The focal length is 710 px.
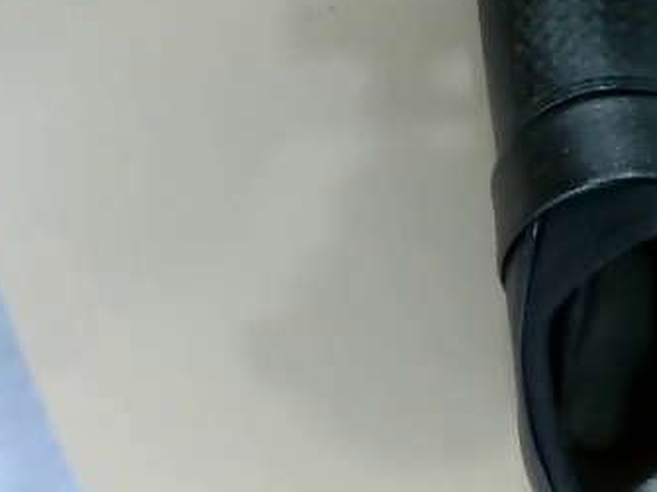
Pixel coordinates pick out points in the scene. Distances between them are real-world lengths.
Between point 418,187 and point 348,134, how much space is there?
1.20 inches

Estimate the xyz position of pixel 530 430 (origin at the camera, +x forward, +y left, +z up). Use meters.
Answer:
(0.176, -0.052, -0.048)

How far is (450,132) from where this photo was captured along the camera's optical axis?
0.770 feet

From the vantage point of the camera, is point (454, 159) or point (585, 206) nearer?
point (585, 206)

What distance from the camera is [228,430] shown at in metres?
0.293

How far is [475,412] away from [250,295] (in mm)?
99

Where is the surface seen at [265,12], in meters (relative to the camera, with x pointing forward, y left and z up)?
(0.235, 0.023, 0.080)

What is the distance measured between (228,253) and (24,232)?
9.3 cm

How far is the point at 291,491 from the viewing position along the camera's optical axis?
0.972 feet

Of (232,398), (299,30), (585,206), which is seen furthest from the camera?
(232,398)

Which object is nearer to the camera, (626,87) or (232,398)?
(626,87)

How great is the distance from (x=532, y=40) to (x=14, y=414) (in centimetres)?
153.2

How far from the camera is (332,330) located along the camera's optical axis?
26.7 centimetres

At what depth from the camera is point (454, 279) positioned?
25.1 centimetres

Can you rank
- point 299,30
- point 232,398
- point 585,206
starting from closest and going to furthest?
point 585,206, point 299,30, point 232,398

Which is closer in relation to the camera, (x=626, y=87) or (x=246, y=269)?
(x=626, y=87)

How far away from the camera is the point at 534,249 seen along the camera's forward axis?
0.523ft

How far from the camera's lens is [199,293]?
0.274 metres

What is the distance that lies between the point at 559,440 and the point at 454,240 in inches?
3.66

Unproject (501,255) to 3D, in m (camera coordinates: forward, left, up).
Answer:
(0.176, -0.044, -0.002)

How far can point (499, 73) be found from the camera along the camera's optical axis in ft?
0.586

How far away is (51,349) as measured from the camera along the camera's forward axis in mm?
299

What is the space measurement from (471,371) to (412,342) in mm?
25
